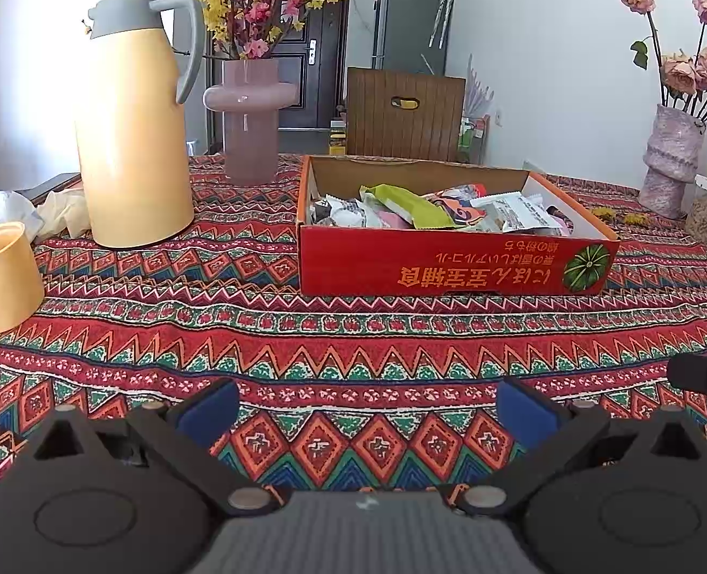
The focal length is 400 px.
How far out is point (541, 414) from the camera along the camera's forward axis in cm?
10.2

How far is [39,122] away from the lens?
214.8 centimetres

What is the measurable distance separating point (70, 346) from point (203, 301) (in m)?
0.129

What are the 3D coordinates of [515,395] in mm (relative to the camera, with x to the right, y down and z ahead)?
(52, 35, 120)

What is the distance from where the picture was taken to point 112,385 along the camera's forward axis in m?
0.248

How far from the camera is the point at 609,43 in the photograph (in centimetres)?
94.6

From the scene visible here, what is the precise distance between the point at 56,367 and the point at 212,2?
0.483 meters

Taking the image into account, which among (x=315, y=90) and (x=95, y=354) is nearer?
(x=95, y=354)

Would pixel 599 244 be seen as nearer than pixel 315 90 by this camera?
Yes

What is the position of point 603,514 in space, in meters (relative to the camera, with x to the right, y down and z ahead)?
(0.039, 0.036, 0.047)

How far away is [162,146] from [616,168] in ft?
4.031

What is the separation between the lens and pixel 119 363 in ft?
0.882

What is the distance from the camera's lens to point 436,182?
0.538 metres

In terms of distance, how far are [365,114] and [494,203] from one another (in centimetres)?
97.5

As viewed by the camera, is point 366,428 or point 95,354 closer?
point 366,428

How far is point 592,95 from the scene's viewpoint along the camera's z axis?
43.45 inches

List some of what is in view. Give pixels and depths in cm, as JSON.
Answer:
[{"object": "tall yellow thermos", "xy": [134, 117], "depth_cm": 35.3}]

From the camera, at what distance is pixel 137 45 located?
1.056 feet
